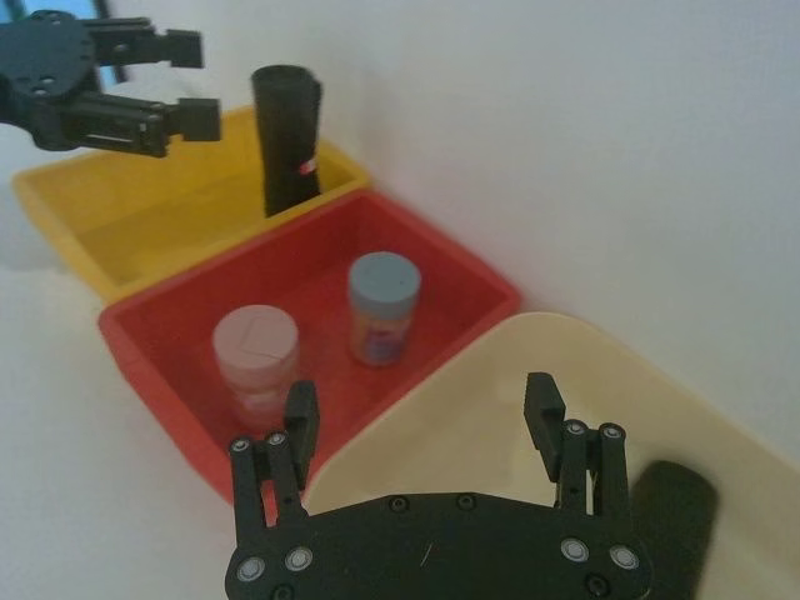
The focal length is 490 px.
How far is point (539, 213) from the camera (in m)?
0.341
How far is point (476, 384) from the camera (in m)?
0.358
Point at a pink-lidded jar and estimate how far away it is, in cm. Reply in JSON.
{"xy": [256, 336], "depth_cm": 29.3}
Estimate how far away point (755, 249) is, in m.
0.251
